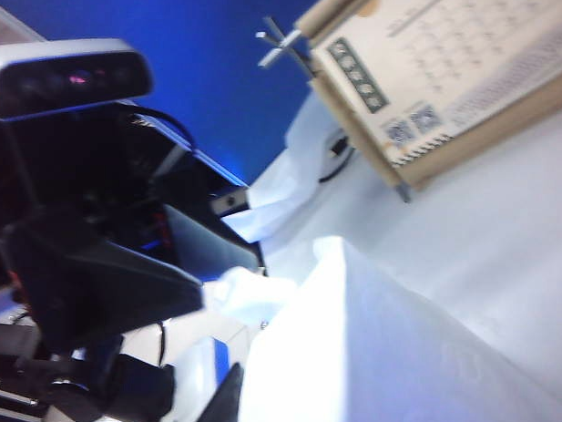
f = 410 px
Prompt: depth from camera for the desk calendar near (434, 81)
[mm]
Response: 289 millimeters

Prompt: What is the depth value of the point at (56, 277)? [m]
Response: 0.17 meters

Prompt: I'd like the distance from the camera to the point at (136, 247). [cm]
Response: 21 centimeters

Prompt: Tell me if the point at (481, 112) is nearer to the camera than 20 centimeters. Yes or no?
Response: No

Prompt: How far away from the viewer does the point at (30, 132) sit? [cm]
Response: 18 centimeters

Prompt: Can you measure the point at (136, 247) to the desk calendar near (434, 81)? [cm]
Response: 22 centimeters

